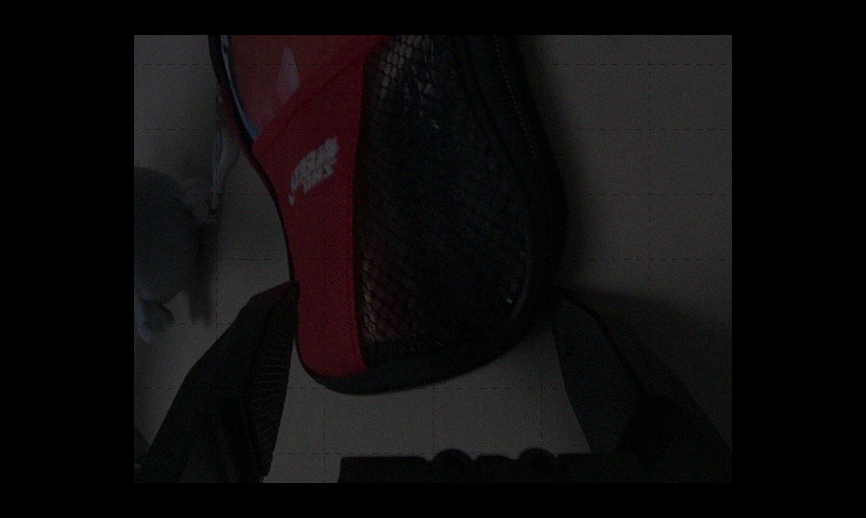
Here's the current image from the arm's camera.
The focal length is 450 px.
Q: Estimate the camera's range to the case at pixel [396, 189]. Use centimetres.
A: 15.0
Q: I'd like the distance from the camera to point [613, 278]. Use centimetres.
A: 12.5
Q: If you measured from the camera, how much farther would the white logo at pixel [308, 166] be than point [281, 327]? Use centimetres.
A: 7.3
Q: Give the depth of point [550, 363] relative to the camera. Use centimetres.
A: 13.5
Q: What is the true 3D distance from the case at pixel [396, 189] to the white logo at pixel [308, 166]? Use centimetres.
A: 4.9
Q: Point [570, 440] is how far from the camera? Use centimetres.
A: 13.0
